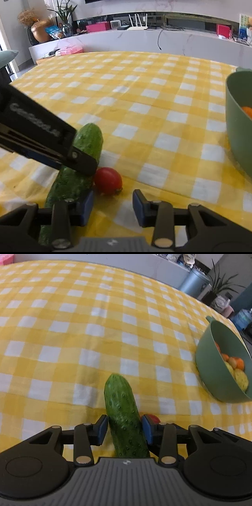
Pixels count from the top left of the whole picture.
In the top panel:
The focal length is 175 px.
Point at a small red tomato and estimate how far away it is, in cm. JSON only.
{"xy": [108, 180], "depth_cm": 16.5}
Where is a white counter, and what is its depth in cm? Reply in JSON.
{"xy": [161, 39], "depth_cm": 133.5}
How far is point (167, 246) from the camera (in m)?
0.055
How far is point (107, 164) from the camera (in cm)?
21.0
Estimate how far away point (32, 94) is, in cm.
40.0
